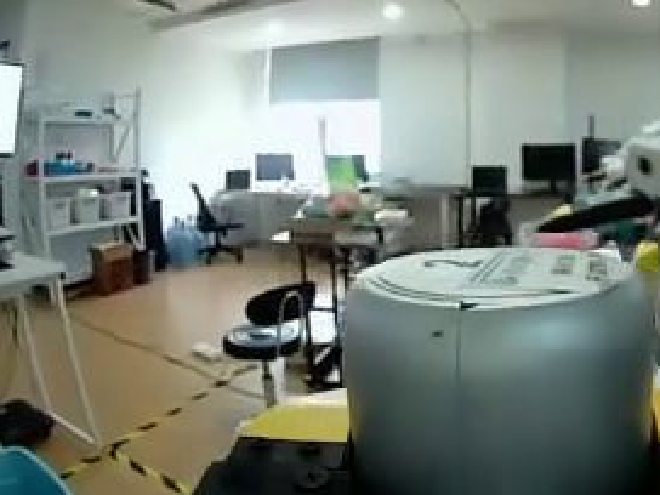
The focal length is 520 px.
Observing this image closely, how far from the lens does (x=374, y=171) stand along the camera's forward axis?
5312mm

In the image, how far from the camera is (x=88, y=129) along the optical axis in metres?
4.586

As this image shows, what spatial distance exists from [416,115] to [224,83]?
241.1cm

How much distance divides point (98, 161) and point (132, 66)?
1.007 m

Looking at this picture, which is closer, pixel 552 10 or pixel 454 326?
pixel 454 326

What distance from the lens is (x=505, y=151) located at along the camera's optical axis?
4723 mm

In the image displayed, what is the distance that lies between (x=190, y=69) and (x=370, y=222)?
397.9 centimetres

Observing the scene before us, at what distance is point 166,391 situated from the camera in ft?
8.044

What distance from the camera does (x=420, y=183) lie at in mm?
5135

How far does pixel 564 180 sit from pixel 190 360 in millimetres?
3555

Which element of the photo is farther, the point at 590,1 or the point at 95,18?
the point at 95,18

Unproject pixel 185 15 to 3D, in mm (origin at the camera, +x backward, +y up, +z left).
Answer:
(-4821, 2235, 1647)

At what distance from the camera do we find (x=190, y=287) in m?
4.402

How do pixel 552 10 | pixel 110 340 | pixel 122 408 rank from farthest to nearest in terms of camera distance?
pixel 552 10 > pixel 110 340 > pixel 122 408

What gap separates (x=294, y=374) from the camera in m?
2.611

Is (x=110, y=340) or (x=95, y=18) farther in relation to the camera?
(x=95, y=18)

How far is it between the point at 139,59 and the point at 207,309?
9.156 feet

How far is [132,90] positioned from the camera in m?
4.834

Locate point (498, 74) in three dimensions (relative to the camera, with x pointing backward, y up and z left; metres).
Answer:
(-4.627, 1.704, -1.605)

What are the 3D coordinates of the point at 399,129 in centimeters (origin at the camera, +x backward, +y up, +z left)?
(-514.3, 120.0, -69.1)

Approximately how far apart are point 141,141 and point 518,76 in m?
3.916

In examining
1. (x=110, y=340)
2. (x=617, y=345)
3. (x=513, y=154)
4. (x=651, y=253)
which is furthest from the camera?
(x=513, y=154)

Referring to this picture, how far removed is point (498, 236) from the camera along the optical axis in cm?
430.7
